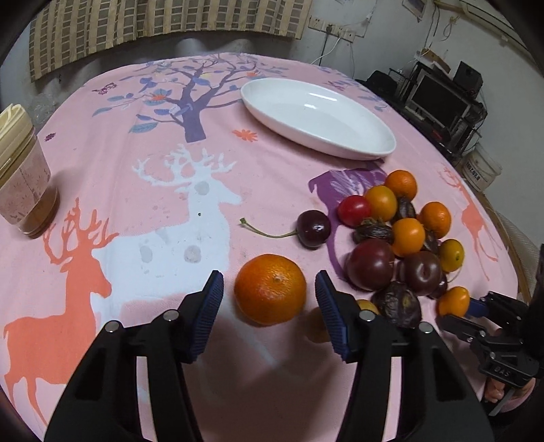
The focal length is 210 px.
1. Does pixel (356,307) fall at a range of less than 10 cm from the camera? Answer in JSON.
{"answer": true}
2. Does the large orange at (270,289) fall at a range of less than 5 cm from the camera? Answer in JSON.
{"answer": false}
3. Does pixel (109,121) fall at a range of less than 11 cm from the camera? Answer in JSON.
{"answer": false}
4. Does the empty white oval plate at (319,117) fall at a range of less than 50 cm from the camera? Answer in JSON.
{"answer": true}
5. Does the long stem at (270,234) fall at a range of less than 8 cm from the camera? Answer in JSON.
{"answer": false}
6. Does pixel (332,164) fall at a range of less than 20 cm from the camera? Answer in JSON.
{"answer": false}
